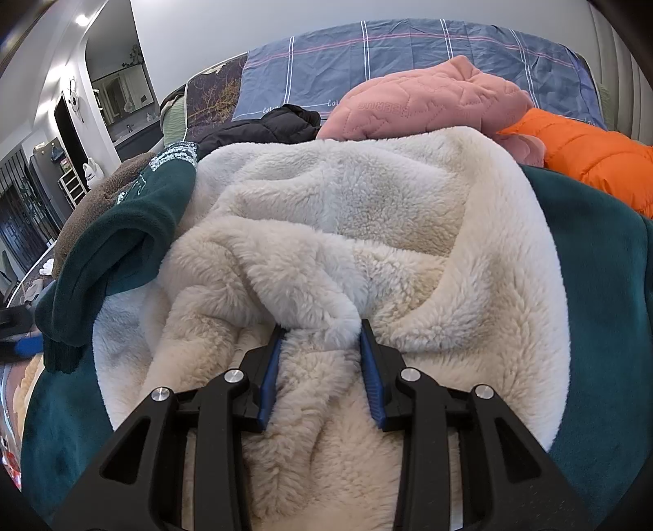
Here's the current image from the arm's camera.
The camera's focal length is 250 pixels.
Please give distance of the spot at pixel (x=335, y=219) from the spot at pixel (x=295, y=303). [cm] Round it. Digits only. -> 5
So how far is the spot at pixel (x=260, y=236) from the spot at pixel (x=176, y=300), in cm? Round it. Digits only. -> 5
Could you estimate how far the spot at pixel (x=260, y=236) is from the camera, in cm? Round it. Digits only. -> 10
